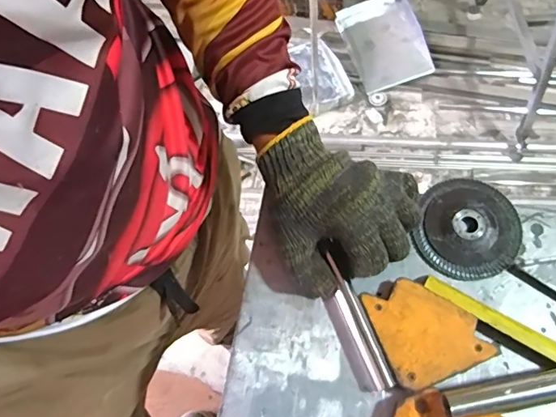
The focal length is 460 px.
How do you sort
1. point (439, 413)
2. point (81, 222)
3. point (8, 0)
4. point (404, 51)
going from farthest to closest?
point (404, 51) > point (439, 413) > point (81, 222) > point (8, 0)

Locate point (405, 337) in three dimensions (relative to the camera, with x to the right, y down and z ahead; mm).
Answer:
(102, 103, 360)

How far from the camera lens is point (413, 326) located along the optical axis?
0.363m

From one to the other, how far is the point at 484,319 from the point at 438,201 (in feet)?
0.371

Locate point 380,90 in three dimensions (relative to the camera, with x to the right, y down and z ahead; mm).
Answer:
(335, -385, 1471)

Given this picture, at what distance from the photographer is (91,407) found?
0.436m

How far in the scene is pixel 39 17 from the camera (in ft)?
0.698

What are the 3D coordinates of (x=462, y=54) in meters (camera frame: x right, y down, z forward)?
(0.625, -0.521, 1.508)

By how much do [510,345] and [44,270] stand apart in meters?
0.345

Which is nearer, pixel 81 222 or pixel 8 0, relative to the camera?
pixel 8 0

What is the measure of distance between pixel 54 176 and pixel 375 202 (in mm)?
223

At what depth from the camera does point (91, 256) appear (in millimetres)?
330

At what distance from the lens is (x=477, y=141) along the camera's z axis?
1381 mm

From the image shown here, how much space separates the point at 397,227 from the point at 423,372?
0.114m

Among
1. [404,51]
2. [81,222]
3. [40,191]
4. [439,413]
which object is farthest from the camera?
[404,51]

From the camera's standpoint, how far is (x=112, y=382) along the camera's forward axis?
458 mm

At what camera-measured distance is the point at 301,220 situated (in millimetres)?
369

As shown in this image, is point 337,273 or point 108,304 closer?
point 337,273

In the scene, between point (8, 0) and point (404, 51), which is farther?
point (404, 51)

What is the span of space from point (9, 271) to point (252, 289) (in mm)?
186

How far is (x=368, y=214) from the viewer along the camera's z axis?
0.356 meters

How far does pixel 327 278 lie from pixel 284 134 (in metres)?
0.124

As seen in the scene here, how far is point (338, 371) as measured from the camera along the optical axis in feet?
1.217
